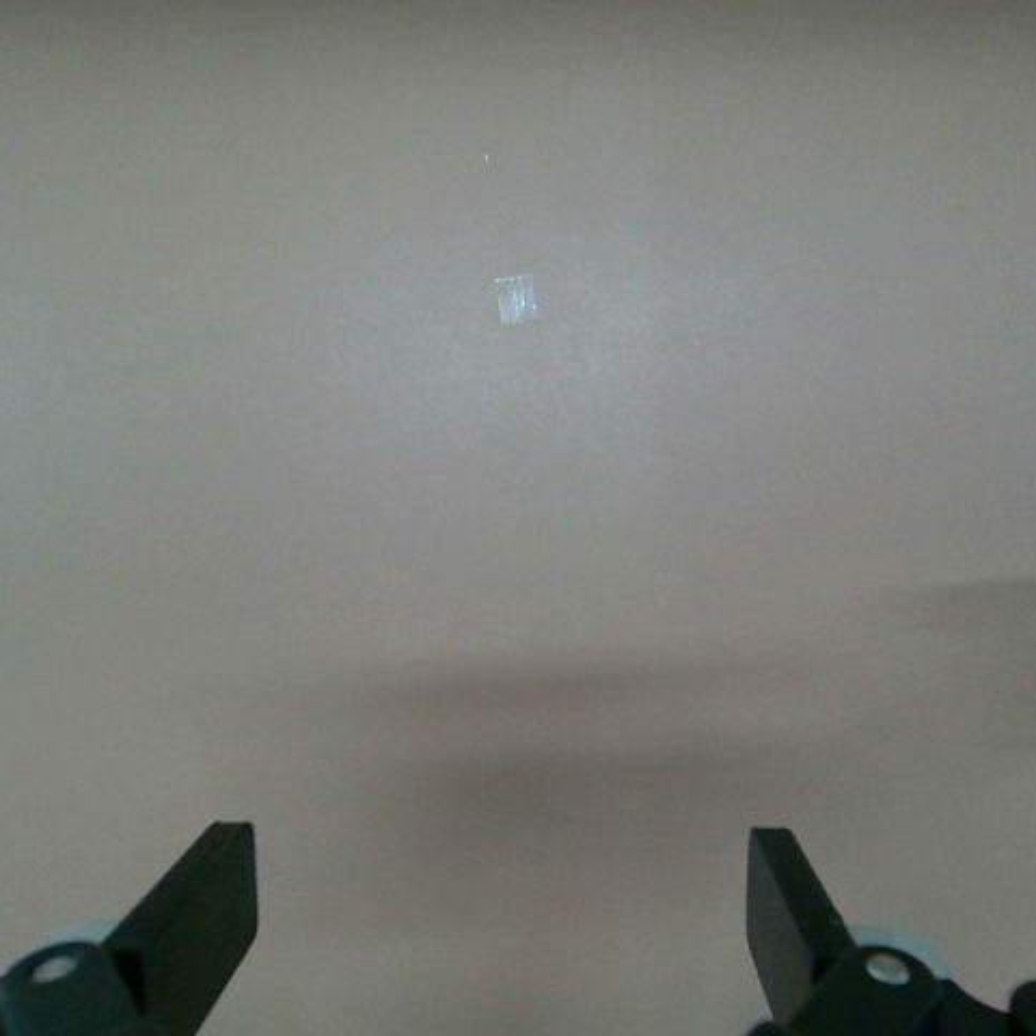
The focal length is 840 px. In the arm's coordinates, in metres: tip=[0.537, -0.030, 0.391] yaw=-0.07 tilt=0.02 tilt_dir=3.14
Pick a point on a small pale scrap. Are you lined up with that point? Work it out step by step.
Small pale scrap: at (514, 290)
Where the gripper would land: (554, 568)
Error right in the picture: about -0.023 m
Error up in the picture: about 0.181 m
Picture right, in the arm's axes = (cos(yaw), sin(yaw)) = (cos(-0.07), sin(-0.07)) = (0.998, -0.070)
Picture up, in the arm's axes = (-sin(yaw), cos(yaw)) = (0.070, 0.998)
Move = error right * picture right + error up * picture up = -0.023 * (0.998, -0.070) + 0.181 * (0.070, 0.998) = (-0.010, 0.182) m
New position = tip + move = (0.537, -0.030) + (-0.010, 0.182) = (0.527, 0.152) m
Distance to move = sqrt((-0.010)^2 + 0.182^2) = 0.182 m
Lined up (within 0.02 m)? 0.182 >= 0.02, so no
